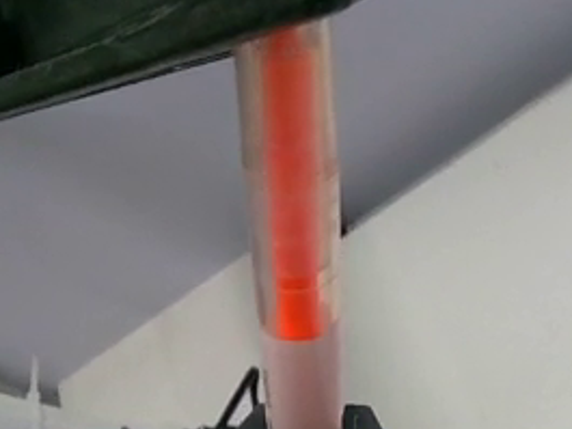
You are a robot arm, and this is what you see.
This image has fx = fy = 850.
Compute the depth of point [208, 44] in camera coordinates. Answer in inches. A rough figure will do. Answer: 3
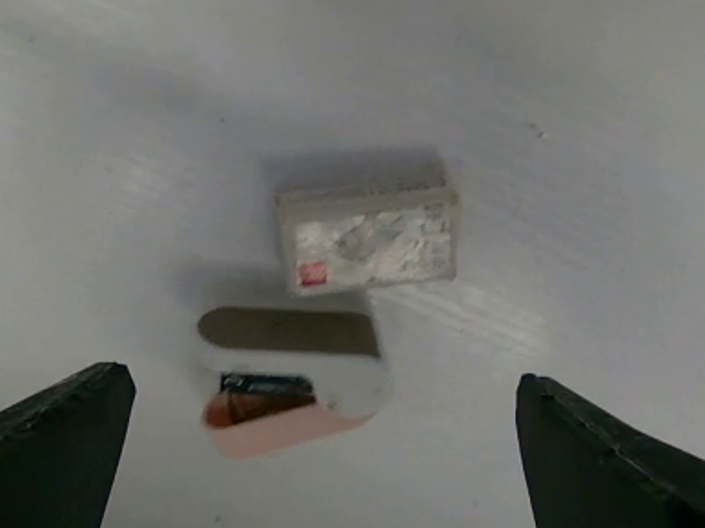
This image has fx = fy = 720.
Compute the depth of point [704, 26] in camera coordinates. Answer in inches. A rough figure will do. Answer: 8
